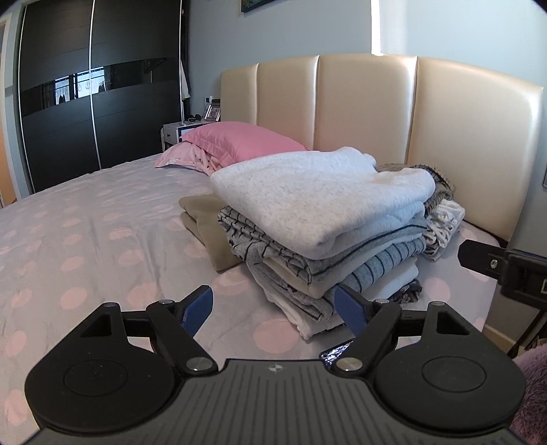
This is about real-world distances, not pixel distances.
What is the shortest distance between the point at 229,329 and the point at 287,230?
0.220 m

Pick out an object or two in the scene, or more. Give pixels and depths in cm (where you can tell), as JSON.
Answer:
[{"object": "black sliding-door wardrobe", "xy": [95, 89], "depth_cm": 162.5}, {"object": "padded cream headboard", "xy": [365, 109], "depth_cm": 87.5}, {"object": "thick pale grey fleece sweater", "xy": [307, 191], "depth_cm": 30.8}, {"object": "folded tan cloth", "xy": [209, 225], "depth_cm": 57.4}, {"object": "small bedside table", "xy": [176, 131]}]

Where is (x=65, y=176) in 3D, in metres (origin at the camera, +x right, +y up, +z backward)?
(-1.950, 0.493, -1.749)

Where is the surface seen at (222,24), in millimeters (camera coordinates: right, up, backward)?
(-417, 1605, -1497)

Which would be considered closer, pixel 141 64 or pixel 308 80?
pixel 308 80

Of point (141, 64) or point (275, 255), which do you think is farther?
point (141, 64)

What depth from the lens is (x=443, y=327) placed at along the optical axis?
0.078 meters

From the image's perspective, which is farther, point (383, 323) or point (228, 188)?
point (228, 188)

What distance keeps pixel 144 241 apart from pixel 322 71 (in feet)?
3.194

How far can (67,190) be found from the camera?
1.007 metres

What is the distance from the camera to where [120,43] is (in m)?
1.532

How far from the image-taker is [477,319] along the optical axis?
372 mm

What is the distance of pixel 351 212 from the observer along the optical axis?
0.847ft

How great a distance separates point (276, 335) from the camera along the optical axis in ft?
1.251

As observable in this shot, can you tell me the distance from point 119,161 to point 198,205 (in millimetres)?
2025

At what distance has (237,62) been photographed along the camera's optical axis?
1.531 meters

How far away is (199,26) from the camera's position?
1.735 metres

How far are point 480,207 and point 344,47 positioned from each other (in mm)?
880
